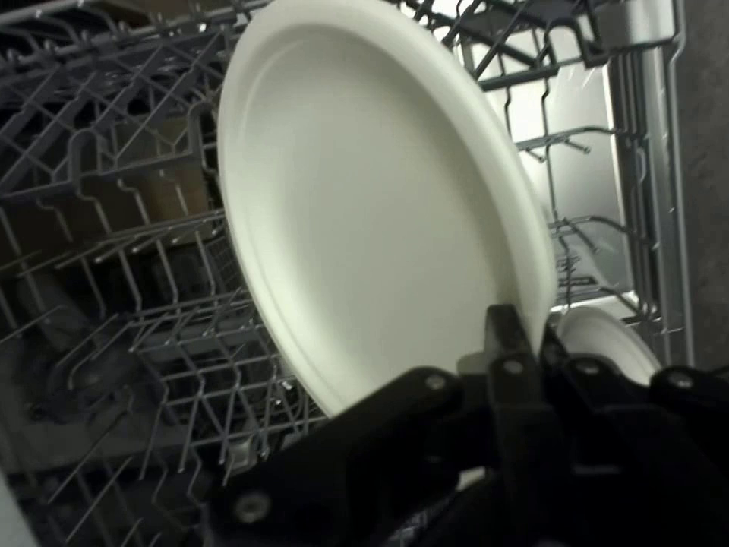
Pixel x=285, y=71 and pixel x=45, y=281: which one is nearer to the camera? pixel x=285, y=71
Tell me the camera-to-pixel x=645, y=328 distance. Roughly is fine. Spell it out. three hundred eighty millimetres
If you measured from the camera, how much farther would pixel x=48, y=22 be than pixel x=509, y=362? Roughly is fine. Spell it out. two hundred one millimetres
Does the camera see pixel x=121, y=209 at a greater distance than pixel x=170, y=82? yes
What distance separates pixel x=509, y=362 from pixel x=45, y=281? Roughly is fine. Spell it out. four hundred seventy-two millimetres
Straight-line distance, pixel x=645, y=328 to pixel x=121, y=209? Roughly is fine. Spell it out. four hundred forty-four millimetres
